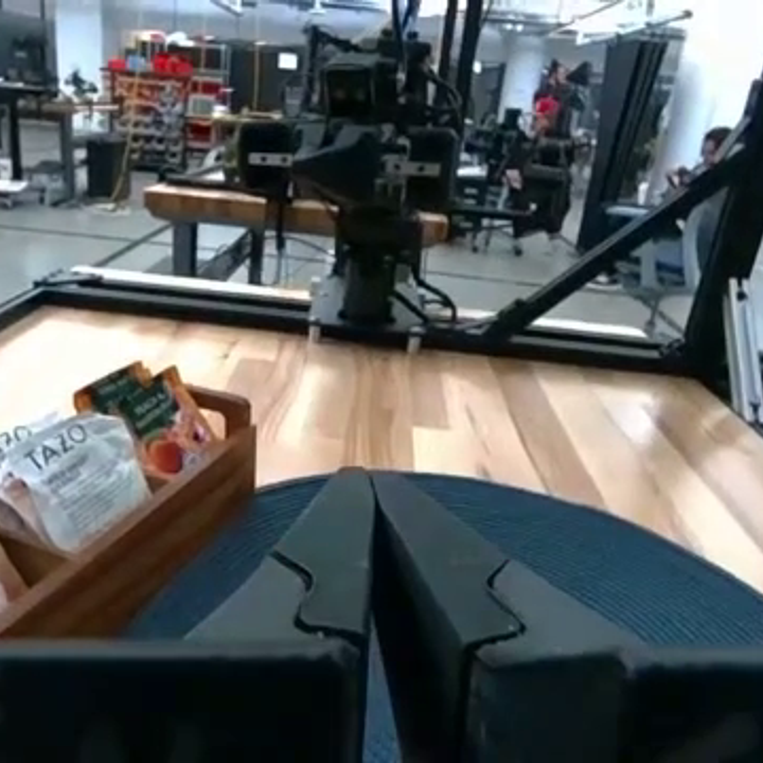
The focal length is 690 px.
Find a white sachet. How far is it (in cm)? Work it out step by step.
Pixel: (73, 480)
Opposite edges: (22, 515), (130, 437)
Apparent span = sqrt((130 - 22)^2 + (515 - 437)^2) = 133 px
Real span: about 6.6 cm
Distance from the camera = focal length * real span / apparent span = 690 * 6.6 / 133 = 34.2 cm
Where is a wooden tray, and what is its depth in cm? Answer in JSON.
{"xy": [92, 586], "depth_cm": 30.0}
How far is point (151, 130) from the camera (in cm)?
409.7
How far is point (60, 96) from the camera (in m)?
4.185
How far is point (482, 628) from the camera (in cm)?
6.1
